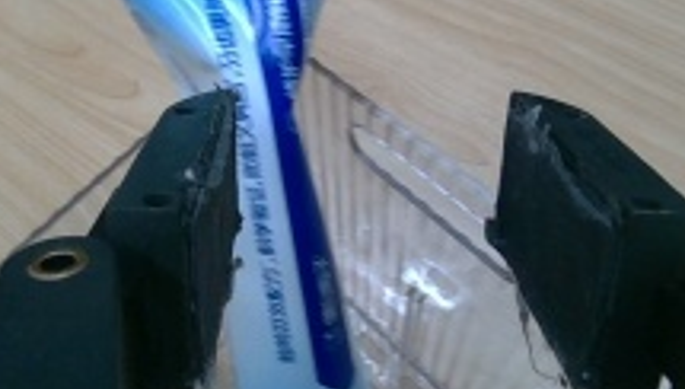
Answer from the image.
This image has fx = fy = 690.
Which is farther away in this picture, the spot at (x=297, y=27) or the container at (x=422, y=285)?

the container at (x=422, y=285)

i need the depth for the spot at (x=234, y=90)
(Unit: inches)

roughly 5.1 in

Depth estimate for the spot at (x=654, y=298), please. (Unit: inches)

roughly 3.1 in

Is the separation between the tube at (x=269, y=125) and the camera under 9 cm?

no

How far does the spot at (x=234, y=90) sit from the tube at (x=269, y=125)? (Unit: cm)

roughly 0.9 cm

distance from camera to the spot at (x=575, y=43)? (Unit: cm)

roughly 30.9 cm

